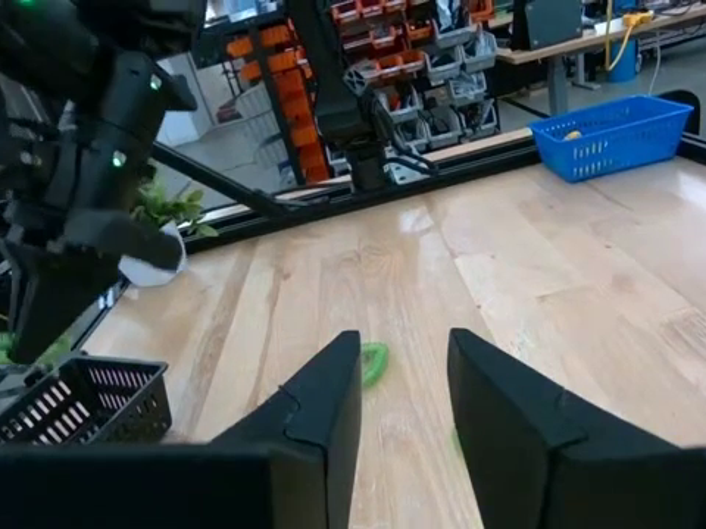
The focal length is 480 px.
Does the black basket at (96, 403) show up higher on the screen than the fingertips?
no
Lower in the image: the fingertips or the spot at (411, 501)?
the spot at (411, 501)
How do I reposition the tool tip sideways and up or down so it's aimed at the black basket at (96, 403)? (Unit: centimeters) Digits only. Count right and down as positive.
(-22.8, 19.0)
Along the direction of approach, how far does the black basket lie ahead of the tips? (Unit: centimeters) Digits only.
23.4
